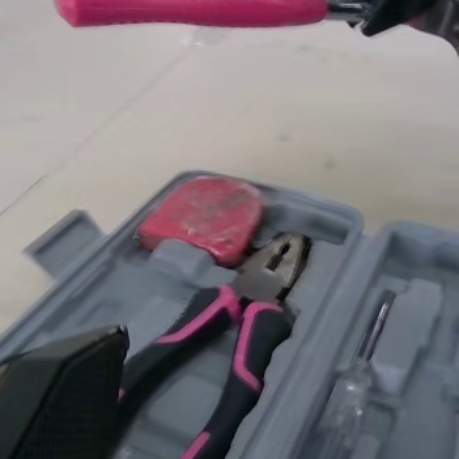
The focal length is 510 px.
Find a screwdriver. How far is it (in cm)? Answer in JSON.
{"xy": [336, 432], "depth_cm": 18.7}
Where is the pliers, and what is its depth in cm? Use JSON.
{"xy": [250, 301], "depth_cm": 23.7}
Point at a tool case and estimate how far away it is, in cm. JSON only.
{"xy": [426, 458], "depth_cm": 18.7}
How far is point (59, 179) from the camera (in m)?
0.352
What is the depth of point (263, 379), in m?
0.205
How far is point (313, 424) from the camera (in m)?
0.187
